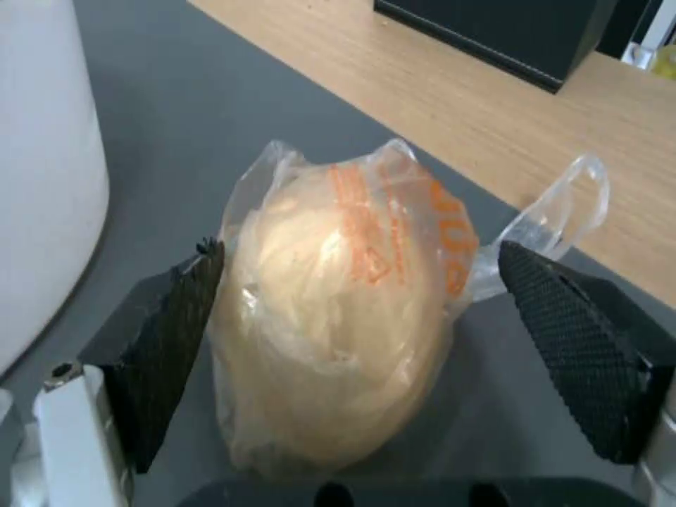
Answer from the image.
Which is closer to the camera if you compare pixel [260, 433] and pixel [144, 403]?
pixel [144, 403]

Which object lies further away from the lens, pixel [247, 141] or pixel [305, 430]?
pixel [247, 141]

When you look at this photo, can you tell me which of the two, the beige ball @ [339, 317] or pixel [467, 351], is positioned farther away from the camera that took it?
pixel [467, 351]

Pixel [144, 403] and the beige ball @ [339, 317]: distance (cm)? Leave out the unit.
4.8

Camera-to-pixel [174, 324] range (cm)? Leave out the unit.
8.9

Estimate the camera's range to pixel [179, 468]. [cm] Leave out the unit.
10.2

